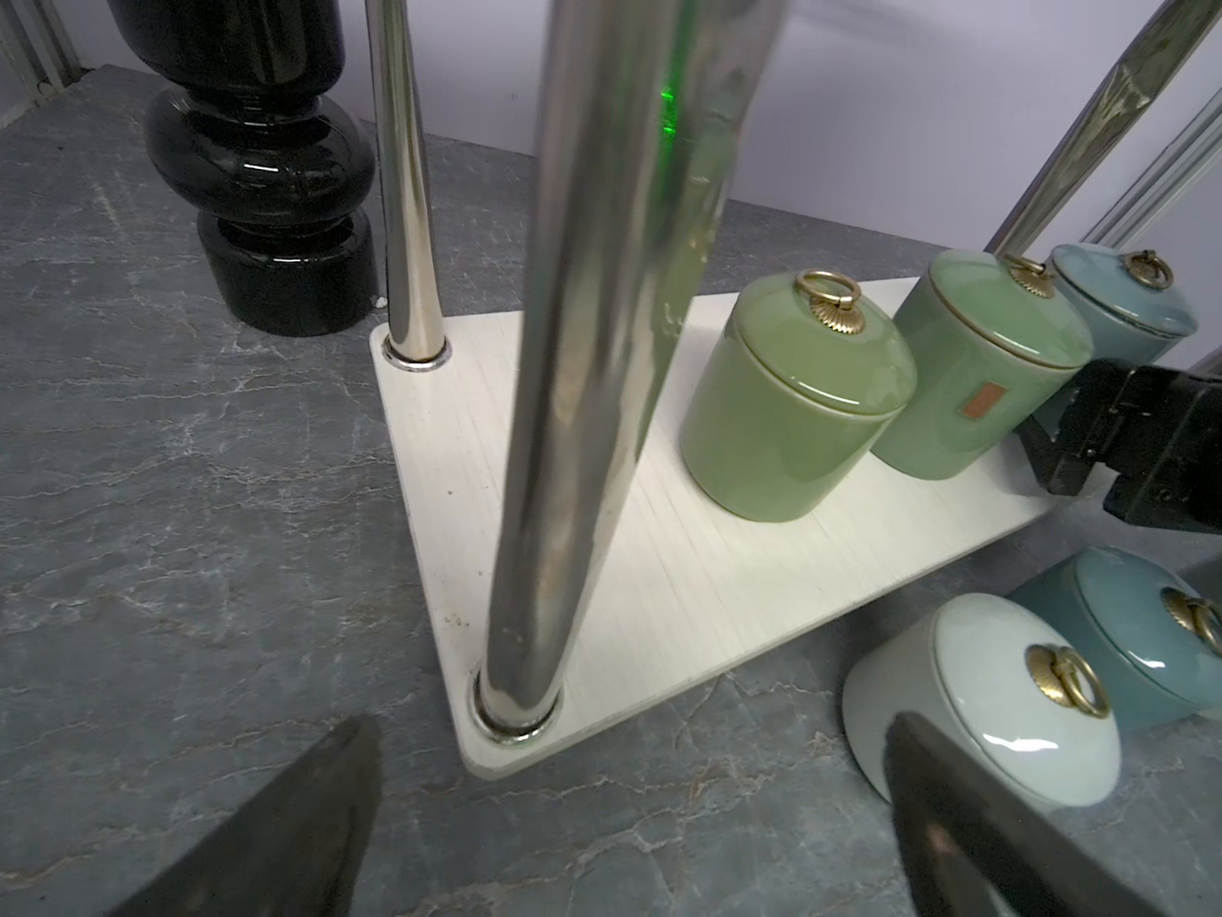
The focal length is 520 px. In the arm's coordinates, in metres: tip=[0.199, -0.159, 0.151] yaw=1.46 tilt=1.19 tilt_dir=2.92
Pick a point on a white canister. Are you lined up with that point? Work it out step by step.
White canister: at (992, 715)
Where the gripper would land if lowered straight down: (525, 837)
Offset right in the picture ≈ 0.152 m
Offset up in the picture ≈ 0.029 m
Picture right, in the arm's axes = (cos(yaw), sin(yaw)) = (cos(1.46), sin(1.46)) = (0.111, 0.994)
Picture up, in the arm's axes = (-sin(yaw), cos(yaw)) = (-0.994, 0.111)
Move = offset right * picture right + offset up * picture up = 0.152 * (0.111, 0.994) + 0.029 * (-0.994, 0.111) = (-0.012, 0.154) m
Goal = tip + move = (0.199, -0.159) + (-0.012, 0.154) = (0.187, -0.005) m
Distance to move = sqrt((-0.012)^2 + 0.154^2) = 0.154 m
Lined up (within 0.02 m)? 0.154 >= 0.02, so no
